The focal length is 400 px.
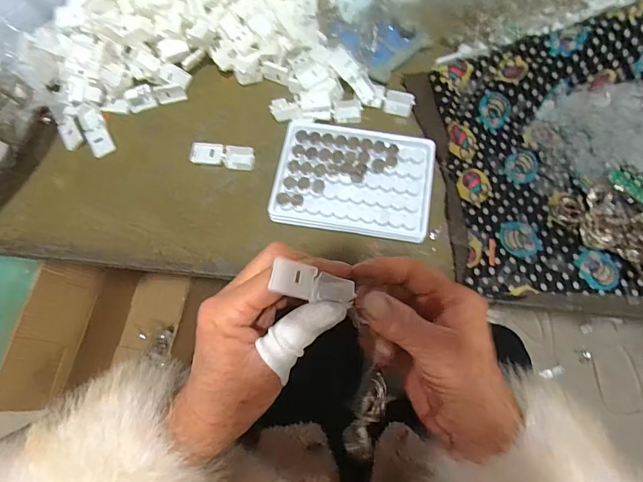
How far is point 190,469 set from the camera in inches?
9.07

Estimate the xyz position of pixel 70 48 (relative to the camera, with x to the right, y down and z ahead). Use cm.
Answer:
(-22.9, -17.6, 36.6)

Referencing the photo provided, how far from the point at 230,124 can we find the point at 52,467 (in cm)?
29.6

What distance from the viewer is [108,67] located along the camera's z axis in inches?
14.53

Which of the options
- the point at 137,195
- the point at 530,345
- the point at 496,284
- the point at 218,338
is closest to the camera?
the point at 218,338

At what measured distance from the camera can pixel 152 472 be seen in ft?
0.72

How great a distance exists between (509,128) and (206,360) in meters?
0.33

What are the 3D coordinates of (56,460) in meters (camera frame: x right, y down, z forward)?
(-0.149, 0.124, 0.226)

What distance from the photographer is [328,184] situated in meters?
0.34

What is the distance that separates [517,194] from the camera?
1.147ft

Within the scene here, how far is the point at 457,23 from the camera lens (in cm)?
42.1

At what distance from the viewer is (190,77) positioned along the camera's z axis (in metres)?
0.40

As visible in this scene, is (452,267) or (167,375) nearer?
(167,375)

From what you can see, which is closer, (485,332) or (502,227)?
(485,332)

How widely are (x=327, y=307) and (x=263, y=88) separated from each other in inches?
10.32

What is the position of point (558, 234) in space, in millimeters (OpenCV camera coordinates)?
(198, -6, 336)

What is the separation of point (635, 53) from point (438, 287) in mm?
300

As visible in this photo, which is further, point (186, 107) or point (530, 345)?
point (530, 345)

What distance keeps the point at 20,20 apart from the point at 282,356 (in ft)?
1.29

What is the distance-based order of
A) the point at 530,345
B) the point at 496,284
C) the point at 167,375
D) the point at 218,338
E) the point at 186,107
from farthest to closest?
the point at 530,345 > the point at 186,107 > the point at 496,284 > the point at 167,375 > the point at 218,338

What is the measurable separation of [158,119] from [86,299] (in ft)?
2.05

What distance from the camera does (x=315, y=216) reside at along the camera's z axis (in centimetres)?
33.7

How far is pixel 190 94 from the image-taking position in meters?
0.40
